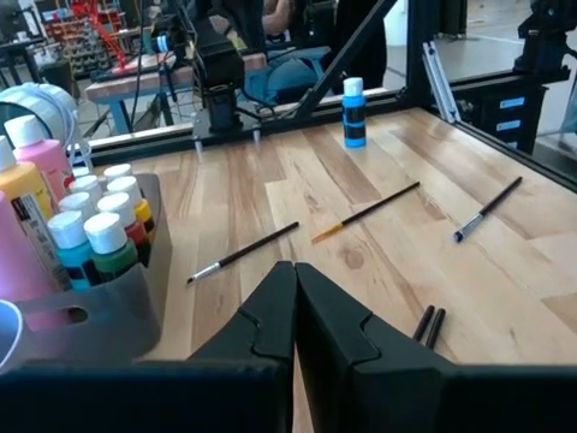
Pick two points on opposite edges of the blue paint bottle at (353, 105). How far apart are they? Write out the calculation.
Actual size ≈ 10.3 cm
Endpoints: (353, 77), (353, 147)
Apparent size = 147 − 77 = 70 px
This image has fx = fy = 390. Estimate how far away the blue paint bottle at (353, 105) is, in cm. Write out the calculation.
Depth = focal length × actual size / apparent size = 390 × 10.3 / 70 = 57.4 cm
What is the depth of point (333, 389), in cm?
6.8
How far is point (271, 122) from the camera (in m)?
0.717
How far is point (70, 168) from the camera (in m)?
0.386
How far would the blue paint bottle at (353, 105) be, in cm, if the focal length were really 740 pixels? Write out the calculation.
Depth = focal length × actual size / apparent size = 740 × 10.3 / 70 = 108.9 cm
